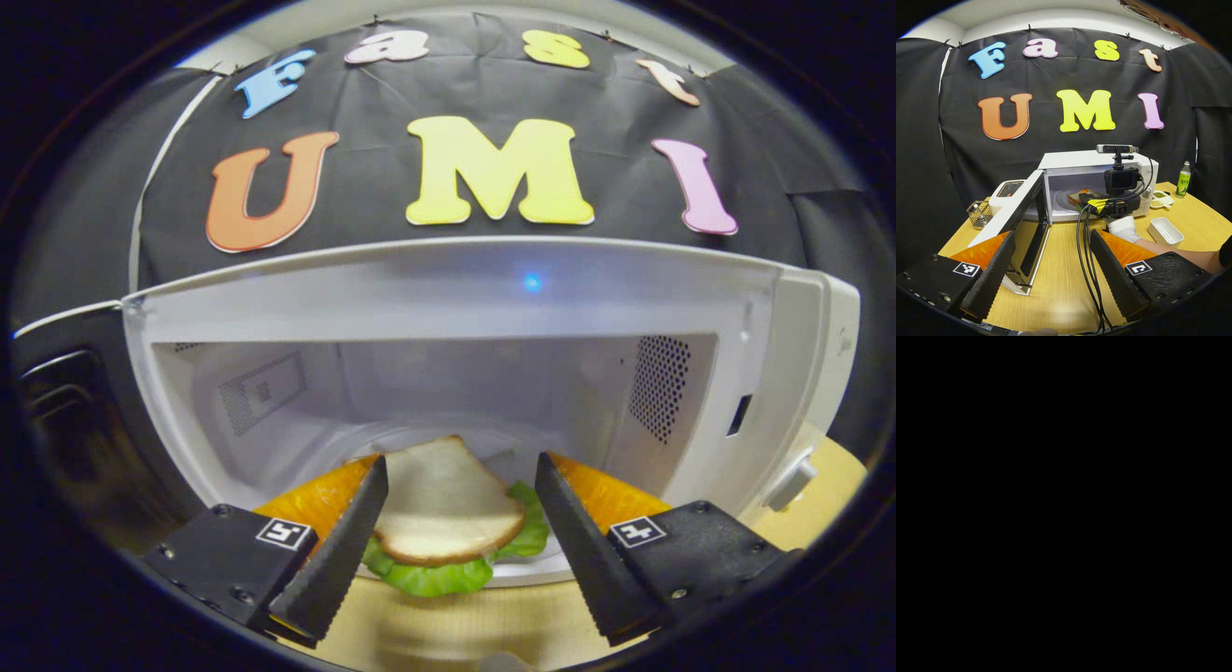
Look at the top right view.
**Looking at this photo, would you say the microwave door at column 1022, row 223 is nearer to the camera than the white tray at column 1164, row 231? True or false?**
True

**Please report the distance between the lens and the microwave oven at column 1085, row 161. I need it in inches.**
The depth is 19 in.

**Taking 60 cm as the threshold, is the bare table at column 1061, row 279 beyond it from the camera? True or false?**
False

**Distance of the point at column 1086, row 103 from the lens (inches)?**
Approximately 30 in.

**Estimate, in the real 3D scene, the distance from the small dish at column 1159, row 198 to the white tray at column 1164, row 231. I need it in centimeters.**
Approximately 23 cm.

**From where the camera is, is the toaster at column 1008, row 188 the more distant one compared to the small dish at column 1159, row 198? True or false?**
False

